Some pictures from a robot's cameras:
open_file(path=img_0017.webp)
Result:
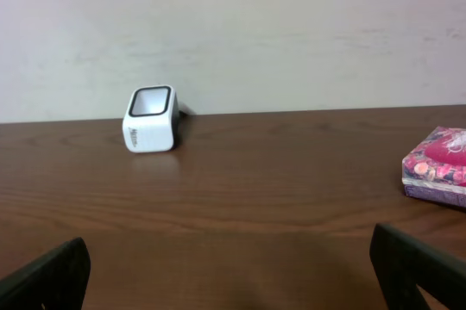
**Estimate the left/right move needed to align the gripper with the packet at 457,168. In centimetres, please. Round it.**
Maybe 25 centimetres right.

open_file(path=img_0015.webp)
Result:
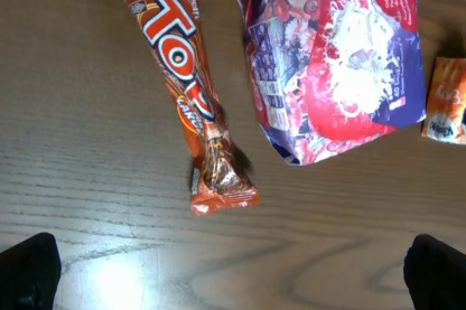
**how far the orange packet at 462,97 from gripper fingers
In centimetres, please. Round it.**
30 centimetres away.

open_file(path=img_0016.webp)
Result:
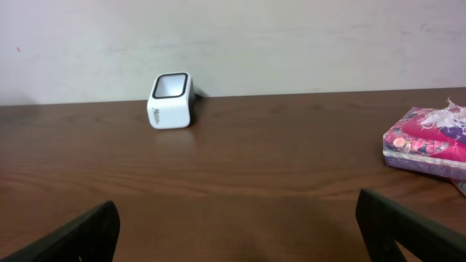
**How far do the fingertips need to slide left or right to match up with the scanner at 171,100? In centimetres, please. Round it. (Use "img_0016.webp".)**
Close to 12 centimetres left.

